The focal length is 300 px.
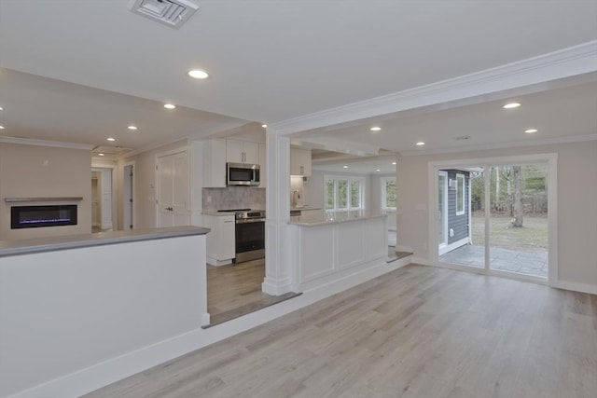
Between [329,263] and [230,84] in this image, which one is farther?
[329,263]

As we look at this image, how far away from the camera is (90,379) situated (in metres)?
2.20

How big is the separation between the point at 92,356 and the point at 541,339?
13.0ft

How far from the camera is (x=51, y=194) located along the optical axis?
18.9 feet

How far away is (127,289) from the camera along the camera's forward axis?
240cm

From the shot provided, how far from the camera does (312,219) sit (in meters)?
4.37

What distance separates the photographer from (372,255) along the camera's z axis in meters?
5.10

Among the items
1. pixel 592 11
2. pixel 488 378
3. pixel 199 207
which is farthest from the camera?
pixel 199 207

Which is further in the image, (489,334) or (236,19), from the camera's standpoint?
(489,334)

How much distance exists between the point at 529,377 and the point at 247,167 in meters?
4.71

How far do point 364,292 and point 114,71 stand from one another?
3853mm

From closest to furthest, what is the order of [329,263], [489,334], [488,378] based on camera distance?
[488,378] → [489,334] → [329,263]

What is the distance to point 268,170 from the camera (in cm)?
390

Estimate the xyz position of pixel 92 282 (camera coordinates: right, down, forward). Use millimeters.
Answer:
(-1519, 620, 2232)

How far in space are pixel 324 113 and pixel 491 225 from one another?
404 cm

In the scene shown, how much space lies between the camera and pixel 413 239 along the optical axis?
241 inches

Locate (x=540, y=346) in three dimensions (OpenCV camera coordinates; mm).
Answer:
(2256, 1373, 2816)

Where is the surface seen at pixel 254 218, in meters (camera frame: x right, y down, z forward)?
(-0.80, 0.35, 5.46)

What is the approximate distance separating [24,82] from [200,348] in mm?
2856

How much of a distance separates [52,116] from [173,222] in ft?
8.48

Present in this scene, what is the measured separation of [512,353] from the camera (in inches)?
106

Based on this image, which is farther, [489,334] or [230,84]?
[489,334]

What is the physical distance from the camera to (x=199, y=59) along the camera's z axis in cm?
195
